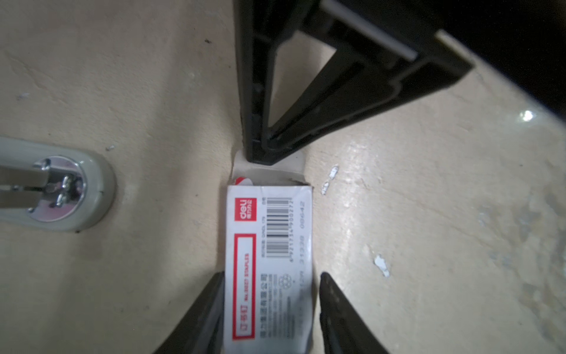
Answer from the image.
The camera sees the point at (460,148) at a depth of 116 mm.
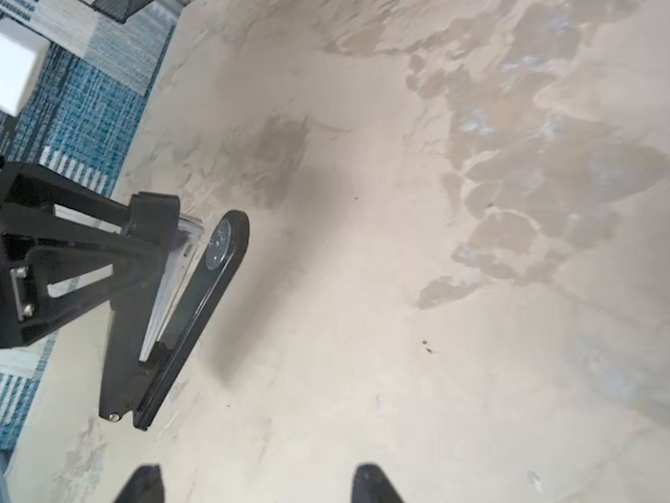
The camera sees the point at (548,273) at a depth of 223 mm.
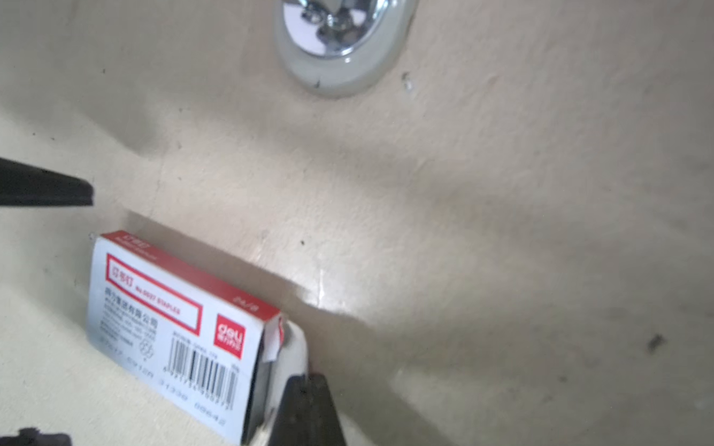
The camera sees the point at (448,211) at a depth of 95 mm.
